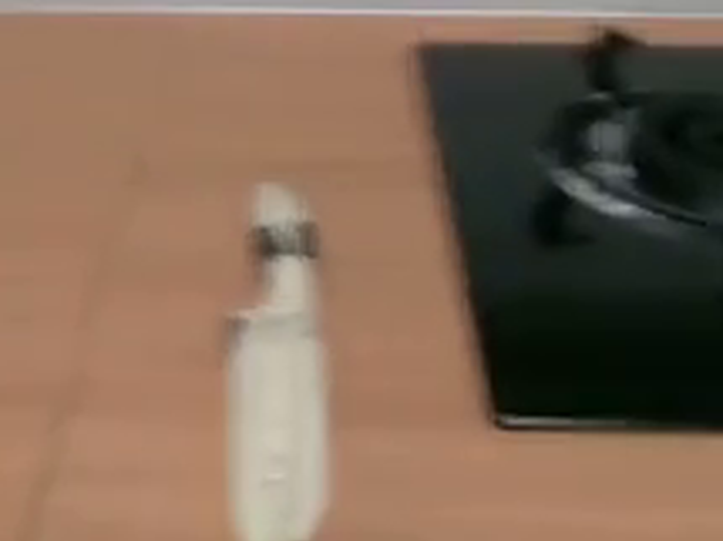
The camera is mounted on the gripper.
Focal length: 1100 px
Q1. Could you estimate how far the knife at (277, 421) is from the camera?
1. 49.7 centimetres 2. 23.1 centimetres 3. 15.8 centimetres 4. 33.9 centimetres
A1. 1

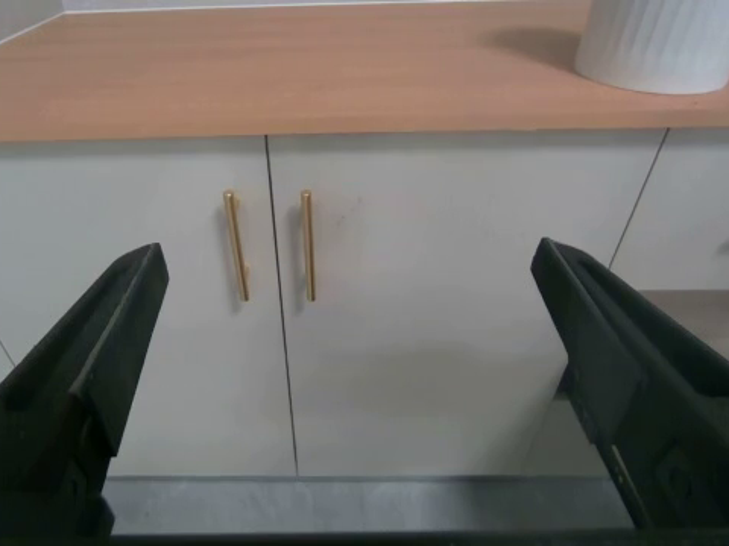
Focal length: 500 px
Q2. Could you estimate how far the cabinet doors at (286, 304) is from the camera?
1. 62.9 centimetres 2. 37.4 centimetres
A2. 1

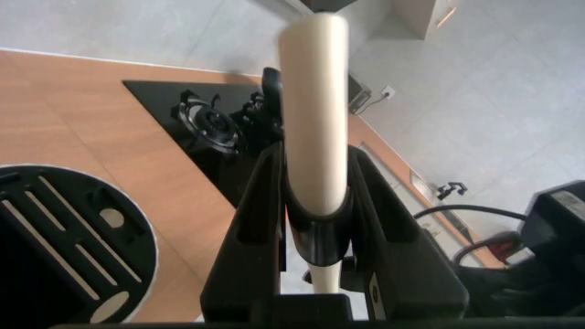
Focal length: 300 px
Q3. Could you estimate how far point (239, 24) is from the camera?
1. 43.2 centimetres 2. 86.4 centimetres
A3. 2

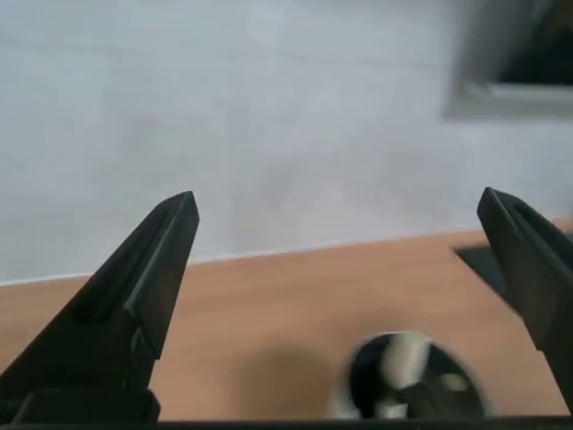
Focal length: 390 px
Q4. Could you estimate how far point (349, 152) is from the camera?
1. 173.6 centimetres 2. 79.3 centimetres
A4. 2

